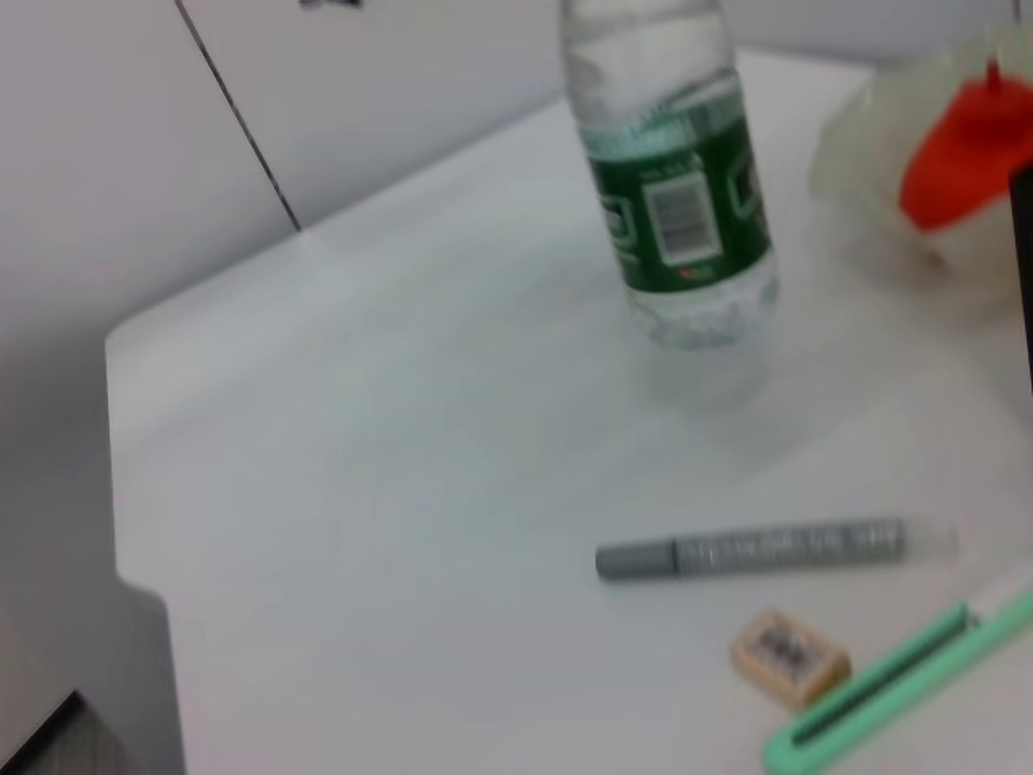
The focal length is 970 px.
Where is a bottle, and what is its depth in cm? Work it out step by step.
Position in the image: (670, 180)
Edges: (595, 181), (753, 150)
Span in pixels = sqrt((753 - 595)**2 + (181 - 150)**2) = 161 px
Real span ~ 6.2 cm
Distance = focal length * real span / span in pixels = 970 * 6.2 / 161 = 37.4 cm
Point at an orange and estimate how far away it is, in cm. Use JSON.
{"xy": [961, 146], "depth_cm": 45.9}
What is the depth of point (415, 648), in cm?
39.4
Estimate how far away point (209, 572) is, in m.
0.49
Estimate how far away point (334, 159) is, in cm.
89.6
